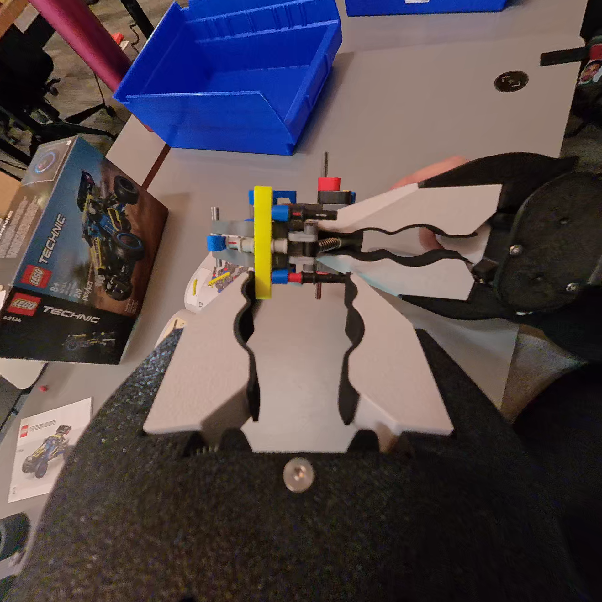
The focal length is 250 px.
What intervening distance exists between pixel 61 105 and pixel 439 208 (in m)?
3.643

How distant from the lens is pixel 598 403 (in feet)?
0.641

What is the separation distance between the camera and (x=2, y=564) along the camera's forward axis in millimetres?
317

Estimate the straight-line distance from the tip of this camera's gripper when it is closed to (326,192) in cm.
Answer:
5.7

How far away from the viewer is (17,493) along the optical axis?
33.9 cm

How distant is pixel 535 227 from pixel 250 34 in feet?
1.773

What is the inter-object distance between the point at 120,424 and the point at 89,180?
372 mm

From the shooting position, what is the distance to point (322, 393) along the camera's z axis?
269 mm

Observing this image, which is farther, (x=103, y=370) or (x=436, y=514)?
(x=103, y=370)

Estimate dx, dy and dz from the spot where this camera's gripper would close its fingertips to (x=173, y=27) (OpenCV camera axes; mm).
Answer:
(-218, -454, 280)

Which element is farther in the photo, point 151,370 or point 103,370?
point 103,370

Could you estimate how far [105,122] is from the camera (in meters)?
2.038

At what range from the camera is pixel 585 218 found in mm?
127

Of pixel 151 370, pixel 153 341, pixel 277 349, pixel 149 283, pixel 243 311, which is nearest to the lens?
pixel 151 370

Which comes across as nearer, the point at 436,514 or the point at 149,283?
the point at 436,514

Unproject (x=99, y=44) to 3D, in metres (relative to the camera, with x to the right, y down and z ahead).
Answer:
(-0.315, -0.401, 0.394)

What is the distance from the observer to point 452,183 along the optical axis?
130 mm

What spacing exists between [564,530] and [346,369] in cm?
23.6

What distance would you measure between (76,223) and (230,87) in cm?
38.5

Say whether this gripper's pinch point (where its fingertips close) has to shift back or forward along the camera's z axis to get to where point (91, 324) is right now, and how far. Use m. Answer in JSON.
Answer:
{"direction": "forward", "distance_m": 0.165}

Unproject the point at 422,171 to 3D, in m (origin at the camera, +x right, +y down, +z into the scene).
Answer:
(0.082, -0.088, 0.171)

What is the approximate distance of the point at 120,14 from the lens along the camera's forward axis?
8.746ft

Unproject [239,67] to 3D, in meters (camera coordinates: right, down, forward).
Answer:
(-0.118, -0.444, 0.481)

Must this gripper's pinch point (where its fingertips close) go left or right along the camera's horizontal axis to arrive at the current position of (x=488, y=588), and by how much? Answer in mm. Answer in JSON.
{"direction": "right", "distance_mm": 28}

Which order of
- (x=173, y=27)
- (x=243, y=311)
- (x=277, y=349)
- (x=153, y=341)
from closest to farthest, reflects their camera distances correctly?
(x=243, y=311) → (x=277, y=349) → (x=153, y=341) → (x=173, y=27)

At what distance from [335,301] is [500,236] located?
0.173 m

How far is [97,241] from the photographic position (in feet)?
1.045
